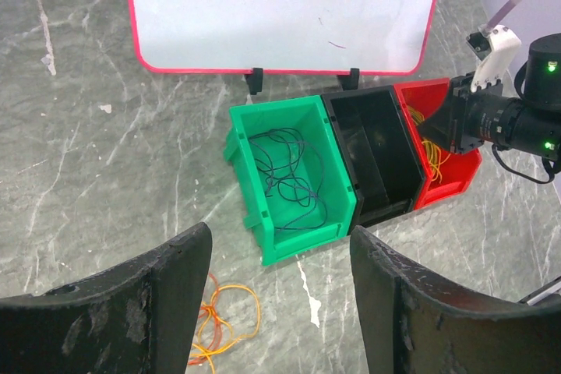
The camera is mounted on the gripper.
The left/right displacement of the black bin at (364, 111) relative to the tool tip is 110 mm right.
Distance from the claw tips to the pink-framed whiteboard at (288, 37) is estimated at 371 mm.
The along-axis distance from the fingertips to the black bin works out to 337 mm.
